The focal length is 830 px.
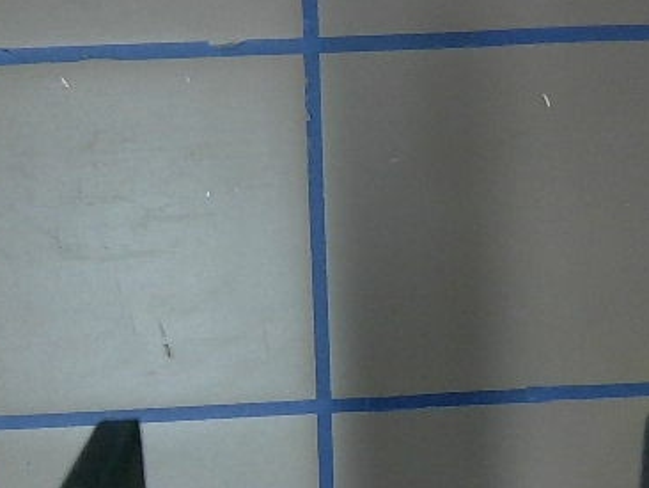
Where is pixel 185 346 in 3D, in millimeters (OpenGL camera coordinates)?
(-92, -68, -550)

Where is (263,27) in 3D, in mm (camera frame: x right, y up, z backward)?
(-38, 135, -514)

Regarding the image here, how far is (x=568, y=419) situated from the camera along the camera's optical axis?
0.57 m

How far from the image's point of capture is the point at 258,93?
521mm

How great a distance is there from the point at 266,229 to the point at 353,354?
0.333 ft

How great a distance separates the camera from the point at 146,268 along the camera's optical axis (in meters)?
0.54

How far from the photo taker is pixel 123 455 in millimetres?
132

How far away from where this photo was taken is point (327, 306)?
1.796 ft

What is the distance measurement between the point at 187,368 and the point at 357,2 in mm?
261

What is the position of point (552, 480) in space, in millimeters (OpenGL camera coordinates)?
(158, -163, -574)

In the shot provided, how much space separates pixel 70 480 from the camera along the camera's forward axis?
0.12 metres

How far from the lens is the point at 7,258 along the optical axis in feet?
1.76

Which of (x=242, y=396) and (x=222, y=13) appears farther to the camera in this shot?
(x=242, y=396)

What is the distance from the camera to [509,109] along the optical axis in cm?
52.8

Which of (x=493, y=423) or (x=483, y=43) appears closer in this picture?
(x=483, y=43)

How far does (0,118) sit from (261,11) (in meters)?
0.18

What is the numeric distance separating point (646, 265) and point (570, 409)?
0.361ft

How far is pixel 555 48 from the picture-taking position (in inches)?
20.58

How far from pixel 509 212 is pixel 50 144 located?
297mm

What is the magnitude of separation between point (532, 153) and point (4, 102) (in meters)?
0.34
